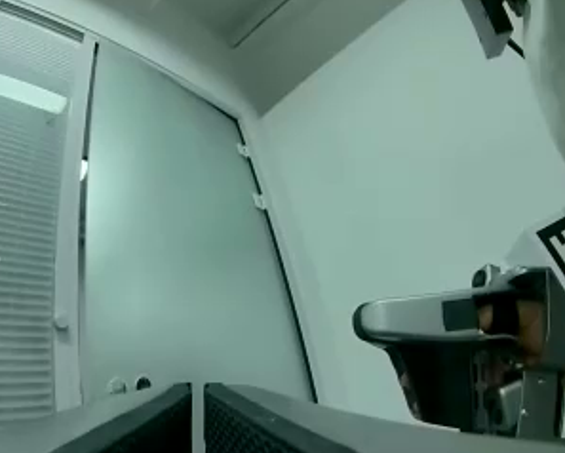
What is the depth value of the door near (x=168, y=257)? I need it in centimetres. A rough figure will do. Leave out the unit.

75

Depth comparison between the spot at (x=86, y=42) and the spot at (x=419, y=162): which is farther?

spot at (x=419, y=162)

depth check: the spot at (x=248, y=8) vs the spot at (x=449, y=216), which is farther

spot at (x=248, y=8)

Along the viewing direction, how far away is the spot at (x=274, y=223)? I need it in centimetres. A rough figure will do. Leave out the unit.

132

From where this photo was taken, how far away is the spot at (x=307, y=273)? I need it in centimetres. A rough figure will do. Leave out the unit.

135

